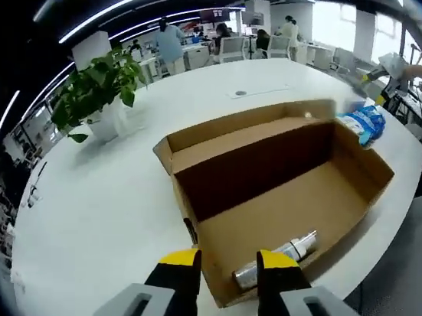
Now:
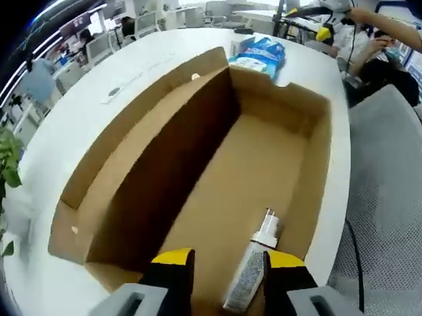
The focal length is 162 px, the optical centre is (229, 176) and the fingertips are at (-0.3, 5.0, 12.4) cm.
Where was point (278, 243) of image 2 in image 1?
[305, 256]
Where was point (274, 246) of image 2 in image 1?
[301, 256]
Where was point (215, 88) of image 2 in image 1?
[317, 130]
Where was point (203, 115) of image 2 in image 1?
[300, 145]
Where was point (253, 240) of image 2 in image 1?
[292, 243]
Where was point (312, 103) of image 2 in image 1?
[380, 172]
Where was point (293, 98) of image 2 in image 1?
[368, 162]
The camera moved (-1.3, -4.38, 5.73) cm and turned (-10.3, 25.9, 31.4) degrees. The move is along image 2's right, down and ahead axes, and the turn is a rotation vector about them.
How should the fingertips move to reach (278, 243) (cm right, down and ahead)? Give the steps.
Same point in image 1: (305, 256)
Lens distortion: large, but it has little effect on this depth
With the camera's turn undone = (305, 256) rotated by (10.3, -25.9, -31.4) degrees = (246, 192)
Disparity in y = 192 − 243 = -51 px
Pixels from centre = 192 − 176 = 16 px
Depth = (focal length × move down − pixels from centre × move ahead) / disparity = (162 × (-4.38) − 16 × 5.73) / (-51) = (-709.56 − 91.68) / (-51) = -801.24 / (-51) = 15.7 cm
Right of the camera ≈ 5.2 cm
Down from the camera ≈ 7.2 cm
From the fingertips = (right, down, depth) − fingertips = (5.2, 7.2, 15.7) − (-0.3, 5.0, 12.4) = (5.5, 2.2, 3.3) cm
Between the fingers? no
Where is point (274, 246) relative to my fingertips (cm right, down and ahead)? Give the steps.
Same point in image 1: (301, 256)
Lens distortion: large, but it has little effect on this depth
With the camera's turn undone = (301, 256) rotated by (10.3, -25.9, -31.4) degrees = (243, 194)
Disparity in y = 194 − 246 = -52 px
Pixels from centre = 194 − 176 = 18 px
Depth = (focal length × move down − pixels from centre × move ahead) / disparity = (162 × (-4.38) − 18 × 5.73) / (-52) = (-709.56 − 103.14) / (-52) = -812.7 / (-52) = 15.6 cm
Right of the camera ≈ 4.8 cm
Down from the camera ≈ 7.5 cm
From the fingertips = (right, down, depth) − fingertips = (4.8, 7.5, 15.6) − (-0.3, 5.0, 12.4) = (5.1, 2.5, 3.2) cm
Between the fingers? no
